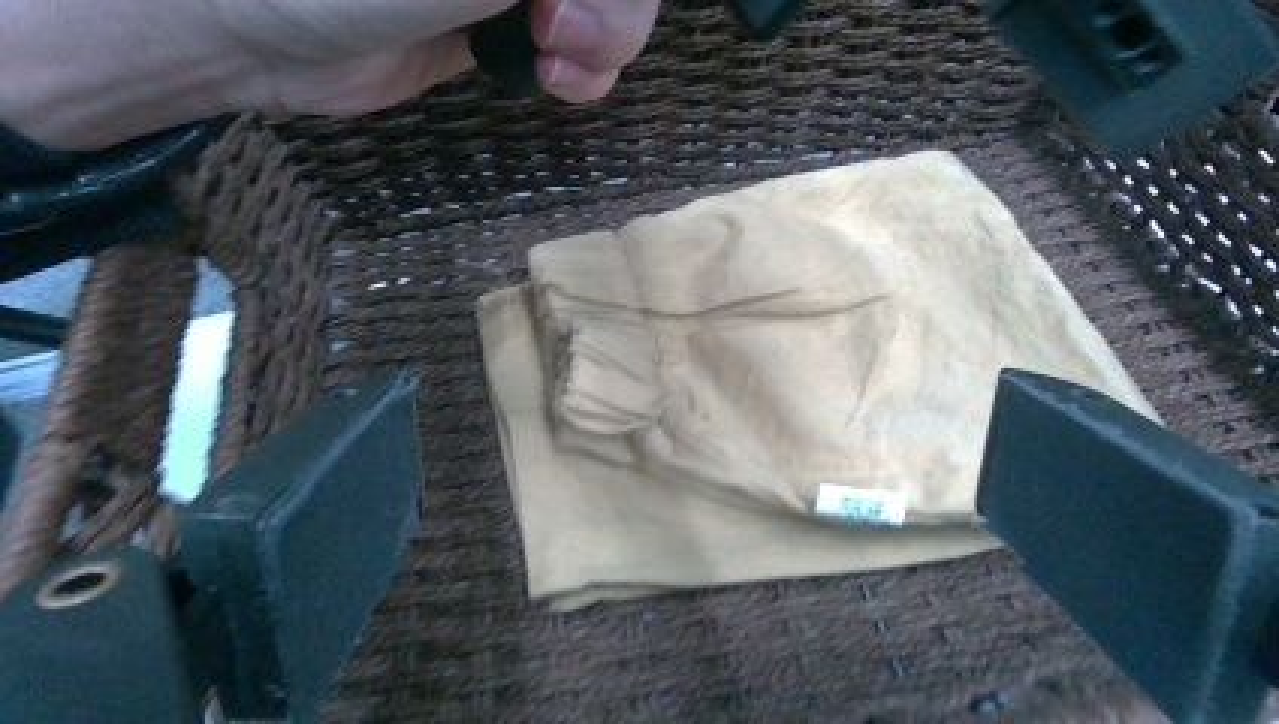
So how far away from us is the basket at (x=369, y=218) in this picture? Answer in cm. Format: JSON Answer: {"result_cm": 31.4}
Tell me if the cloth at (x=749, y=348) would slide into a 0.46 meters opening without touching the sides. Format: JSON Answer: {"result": true}
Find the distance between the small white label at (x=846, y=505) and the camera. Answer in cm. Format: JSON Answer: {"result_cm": 19.5}
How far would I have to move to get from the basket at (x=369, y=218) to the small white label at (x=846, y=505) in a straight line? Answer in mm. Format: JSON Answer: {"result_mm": 251}
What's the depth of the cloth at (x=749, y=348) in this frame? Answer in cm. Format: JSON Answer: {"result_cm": 24.7}
